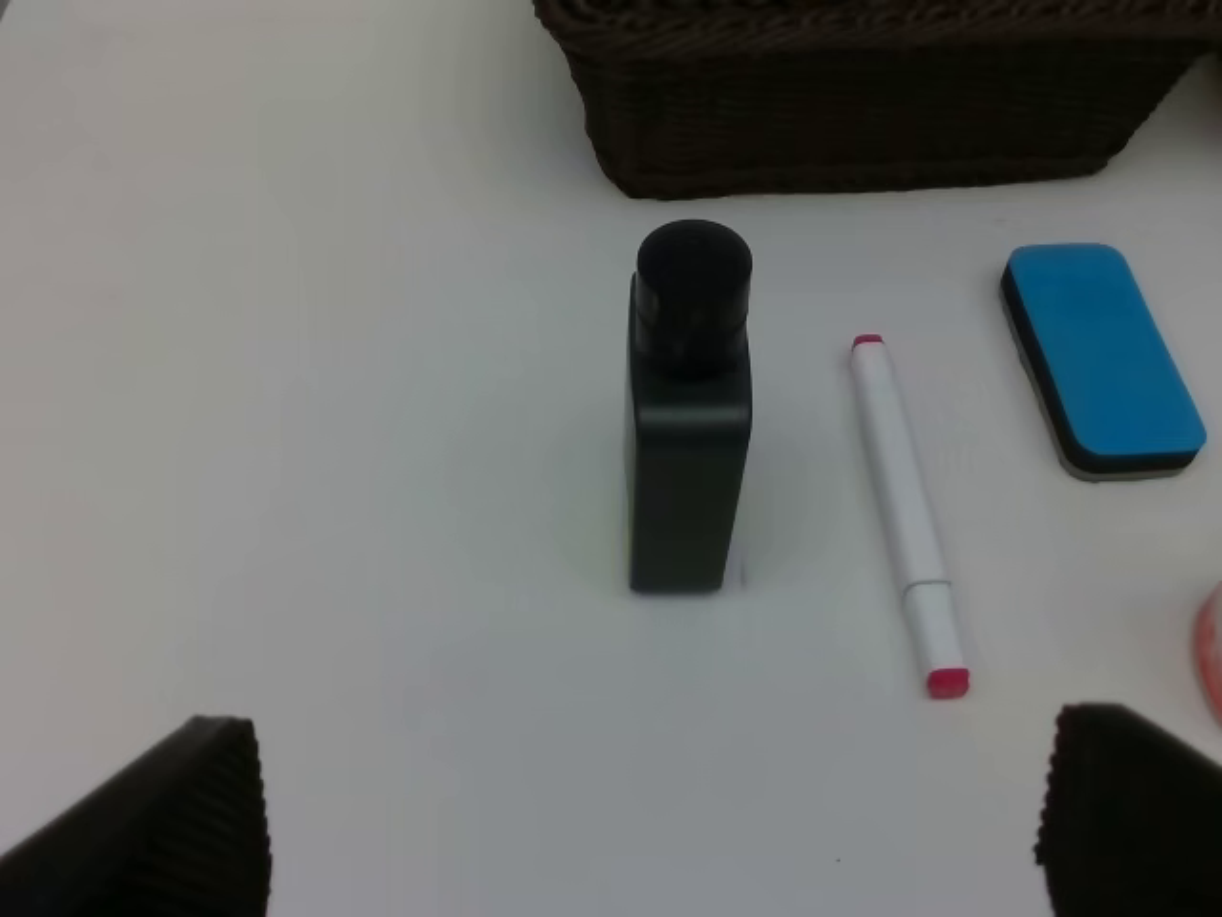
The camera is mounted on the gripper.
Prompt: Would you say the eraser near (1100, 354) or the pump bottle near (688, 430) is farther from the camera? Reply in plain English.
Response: Given the eraser near (1100, 354) and the pump bottle near (688, 430), the farther one from the lens is the eraser.

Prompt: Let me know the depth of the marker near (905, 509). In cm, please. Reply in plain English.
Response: The distance from the camera to the marker near (905, 509) is 42.2 cm.

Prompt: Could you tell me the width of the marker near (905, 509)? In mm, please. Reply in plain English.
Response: The real-world width of the marker near (905, 509) is close to 17 mm.

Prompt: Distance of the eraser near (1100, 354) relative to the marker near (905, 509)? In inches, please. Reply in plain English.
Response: The eraser near (1100, 354) lies at a distance from the marker near (905, 509) of about 4.4 in.

